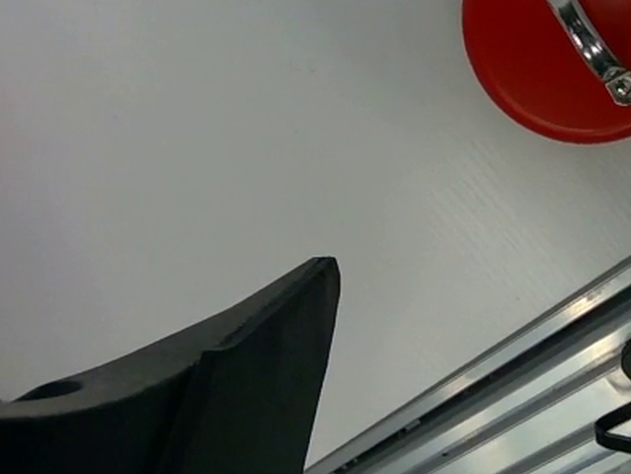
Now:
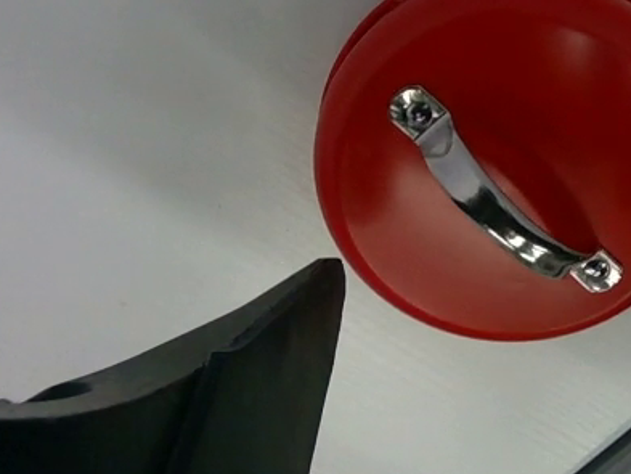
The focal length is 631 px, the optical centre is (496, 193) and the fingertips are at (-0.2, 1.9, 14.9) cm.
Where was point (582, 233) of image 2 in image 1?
[621, 59]
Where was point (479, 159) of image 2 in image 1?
out of view
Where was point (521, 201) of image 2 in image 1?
[590, 27]
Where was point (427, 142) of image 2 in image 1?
out of view
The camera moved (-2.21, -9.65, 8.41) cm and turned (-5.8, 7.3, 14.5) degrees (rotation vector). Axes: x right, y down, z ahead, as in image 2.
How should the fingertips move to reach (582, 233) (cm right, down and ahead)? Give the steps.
Same point in image 1: (621, 59)
Lens distortion: small
Corrected for the turn = (621, 59) rotated by (5.8, -7.3, -14.5) degrees = (496, -24)
Disparity in y = -24 - 233 = -257 px
Pixels from centre = -24 - 193 = -217 px
Depth = (focal length * move down - pixels from centre * move ahead) / disparity = (631 * (-9.65) - (-217) * 8.41) / (-257) = (-6089.15 - (-1824.97)) / (-257) = -4264.18 / (-257) = 16.6 cm
Right of the camera = (x - centre x) * depth / focal length = (582 - 496) * 16.6 / 631 = 2.3 cm
Down from the camera = (y - centre y) * depth / focal length = (233 - 193) * 16.6 / 631 = 1.1 cm
From the fingertips = (right, down, depth) - fingertips = (2.3, 1.1, 16.6) - (-0.2, 1.9, 14.9) = (2.5, -0.8, 1.7) cm
Between the fingers? no
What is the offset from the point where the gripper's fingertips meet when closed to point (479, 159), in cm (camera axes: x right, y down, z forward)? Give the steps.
Same point in image 1: out of view, so can't triangulate
Depth: about 15.5 cm
Right of the camera = (x - centre x) * depth / focal length = (479 - 496) * 15.5 / 631 = -0.4 cm
Down from the camera = (y - centre y) * depth / focal length = (159 - 193) * 15.5 / 631 = -0.8 cm
From the fingertips = (right, down, depth) - fingertips = (-0.4, -0.8, 15.5) - (-0.2, 1.9, 14.9) = (-0.2, -2.7, 0.6) cm
Between the fingers? no
